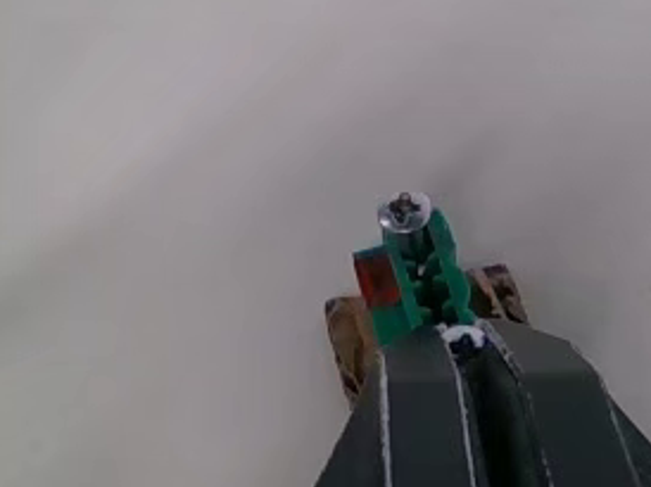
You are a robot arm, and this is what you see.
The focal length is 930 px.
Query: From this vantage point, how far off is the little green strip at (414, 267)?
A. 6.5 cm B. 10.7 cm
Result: B
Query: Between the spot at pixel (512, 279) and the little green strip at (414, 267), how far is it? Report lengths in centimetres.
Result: 1.9 cm
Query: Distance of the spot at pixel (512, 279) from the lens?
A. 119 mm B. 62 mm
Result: A
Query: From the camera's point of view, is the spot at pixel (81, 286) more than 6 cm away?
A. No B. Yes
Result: B
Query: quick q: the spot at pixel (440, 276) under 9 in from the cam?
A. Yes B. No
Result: A
